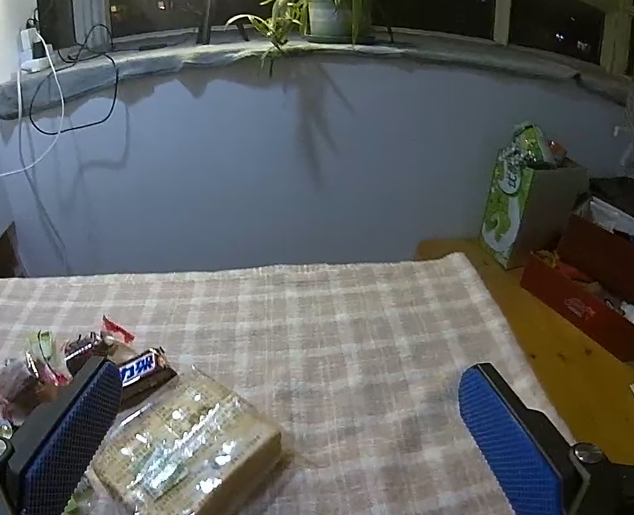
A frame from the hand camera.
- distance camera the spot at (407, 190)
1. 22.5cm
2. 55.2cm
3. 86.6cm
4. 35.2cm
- 3.
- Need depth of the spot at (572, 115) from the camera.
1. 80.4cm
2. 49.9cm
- 1.
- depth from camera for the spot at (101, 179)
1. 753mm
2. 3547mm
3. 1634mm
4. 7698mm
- 1.
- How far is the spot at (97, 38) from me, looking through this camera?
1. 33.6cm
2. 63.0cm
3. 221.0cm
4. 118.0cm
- 4.
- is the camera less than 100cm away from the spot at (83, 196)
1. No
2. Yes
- 2.
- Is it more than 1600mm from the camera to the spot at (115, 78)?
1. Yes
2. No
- 2.
